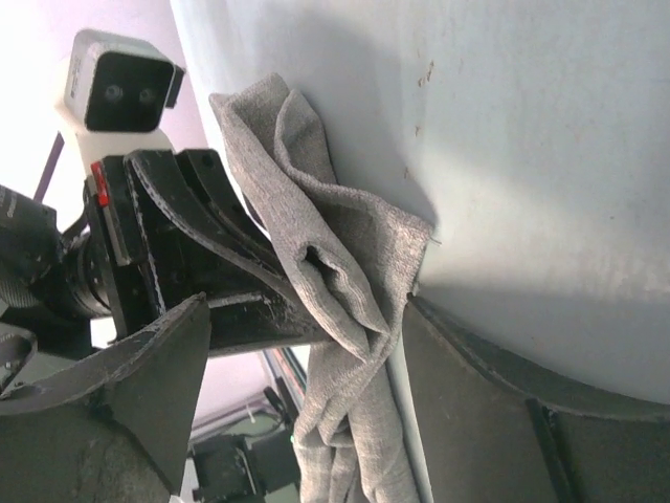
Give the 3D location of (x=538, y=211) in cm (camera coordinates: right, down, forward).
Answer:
(3.8, -0.8, 8.6)

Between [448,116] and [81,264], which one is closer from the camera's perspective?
[448,116]

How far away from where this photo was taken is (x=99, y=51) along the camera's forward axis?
0.195 meters

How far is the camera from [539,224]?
87 millimetres

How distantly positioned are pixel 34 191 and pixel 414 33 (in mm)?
619

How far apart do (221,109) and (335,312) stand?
8.1cm

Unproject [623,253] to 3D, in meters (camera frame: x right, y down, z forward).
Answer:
(0.045, 0.000, 0.073)

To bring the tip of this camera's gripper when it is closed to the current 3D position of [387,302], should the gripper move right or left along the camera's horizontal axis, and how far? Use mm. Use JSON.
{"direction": "right", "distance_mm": 28}

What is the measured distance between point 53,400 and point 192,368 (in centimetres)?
6.0

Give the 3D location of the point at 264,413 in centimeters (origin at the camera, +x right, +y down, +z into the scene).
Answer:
(-14.4, 32.5, 90.1)

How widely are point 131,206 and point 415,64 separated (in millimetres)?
151

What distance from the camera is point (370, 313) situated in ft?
0.494

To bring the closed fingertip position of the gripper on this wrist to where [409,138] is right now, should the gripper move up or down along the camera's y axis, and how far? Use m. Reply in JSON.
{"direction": "up", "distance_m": 0.047}

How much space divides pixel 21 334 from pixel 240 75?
20.5 cm

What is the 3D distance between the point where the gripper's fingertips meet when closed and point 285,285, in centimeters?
3.7

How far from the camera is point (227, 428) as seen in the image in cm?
88.3

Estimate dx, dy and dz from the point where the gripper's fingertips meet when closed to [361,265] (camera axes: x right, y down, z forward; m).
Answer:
(0.019, -0.012, 0.009)

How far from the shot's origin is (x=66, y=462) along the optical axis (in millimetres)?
59

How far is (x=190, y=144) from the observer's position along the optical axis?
613 mm

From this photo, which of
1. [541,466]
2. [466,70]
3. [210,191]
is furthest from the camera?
[210,191]

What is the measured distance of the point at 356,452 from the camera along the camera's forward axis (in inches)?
8.41

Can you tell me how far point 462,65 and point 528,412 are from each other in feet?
0.217

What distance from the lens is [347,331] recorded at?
0.152 meters

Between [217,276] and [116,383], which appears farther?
[217,276]

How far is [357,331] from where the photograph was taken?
0.156 metres

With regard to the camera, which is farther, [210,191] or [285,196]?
[210,191]

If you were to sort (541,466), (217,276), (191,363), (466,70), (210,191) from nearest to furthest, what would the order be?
1. (541,466)
2. (466,70)
3. (191,363)
4. (217,276)
5. (210,191)
